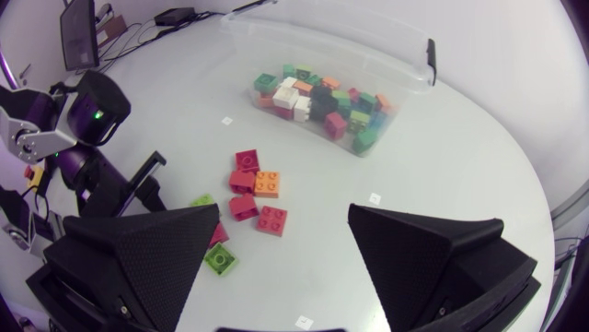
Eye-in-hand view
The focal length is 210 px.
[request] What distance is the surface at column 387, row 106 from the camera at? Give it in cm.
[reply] 21.3 centimetres
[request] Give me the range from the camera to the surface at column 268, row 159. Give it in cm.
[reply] 32.1 centimetres
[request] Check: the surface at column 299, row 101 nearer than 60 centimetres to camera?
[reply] Yep
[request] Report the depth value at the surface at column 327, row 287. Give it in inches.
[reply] 8.5 inches
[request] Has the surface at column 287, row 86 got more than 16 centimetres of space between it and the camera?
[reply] Yep
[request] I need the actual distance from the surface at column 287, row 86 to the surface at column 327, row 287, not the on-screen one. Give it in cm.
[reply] 27.4 centimetres
